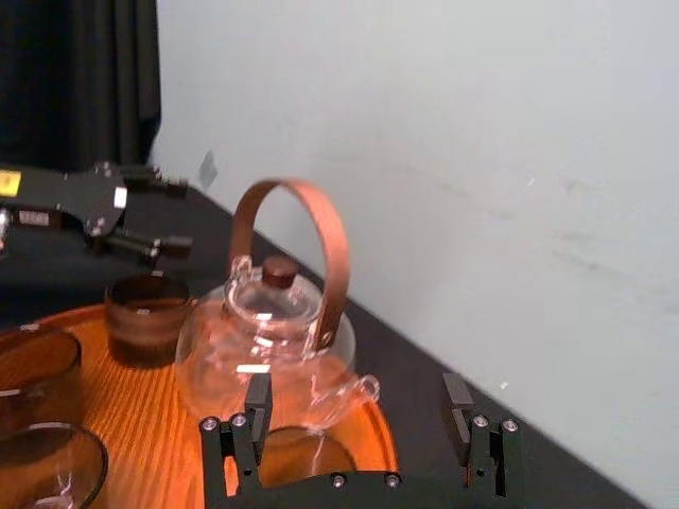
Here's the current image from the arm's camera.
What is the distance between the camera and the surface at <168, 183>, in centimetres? 38.3 cm
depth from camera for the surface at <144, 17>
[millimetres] 856 mm
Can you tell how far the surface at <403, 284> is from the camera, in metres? 0.502 m
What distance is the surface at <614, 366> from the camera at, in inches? 13.8 in
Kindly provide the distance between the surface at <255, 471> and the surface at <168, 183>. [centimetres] 31.0 cm
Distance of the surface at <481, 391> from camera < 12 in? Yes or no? no
